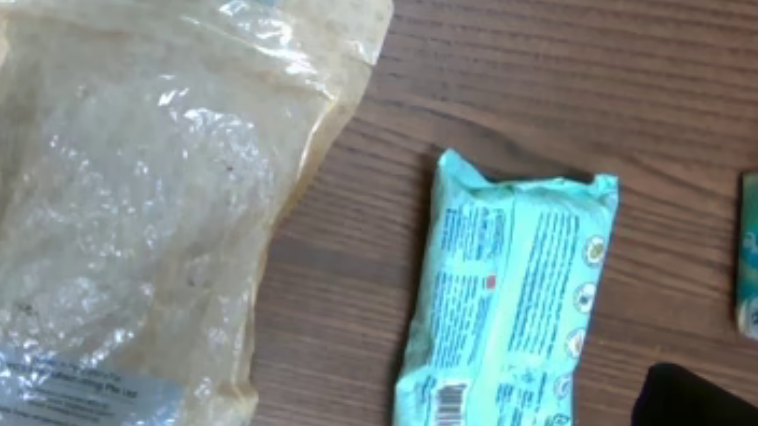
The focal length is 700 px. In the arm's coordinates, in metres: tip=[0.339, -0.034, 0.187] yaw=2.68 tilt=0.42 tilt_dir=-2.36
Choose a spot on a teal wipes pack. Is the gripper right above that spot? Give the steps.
Teal wipes pack: at (520, 231)
Going straight down, the gripper lands at: (228, 215)
Offset right in the image ≈ 0.114 m
Offset up in the image ≈ -0.008 m
Image right, in the arm's axes = (cos(yaw), sin(yaw)) = (cos(2.68), sin(2.68)) = (-0.895, 0.445)
Image up, in the arm's axes = (-sin(yaw), cos(yaw)) = (-0.445, -0.895)
Move = offset right · image right + offset up · image up = 0.114 · (-0.895, 0.445) + (-0.008) · (-0.445, -0.895) = (-0.098, 0.058) m
New position = tip + move = (0.339, -0.034) + (-0.098, 0.058) = (0.241, 0.024) m
Length of the move = √((-0.098)² + 0.058²) = 0.114 m
Lined up (within 0.02 m)? 0.114 ≥ 0.02, so no
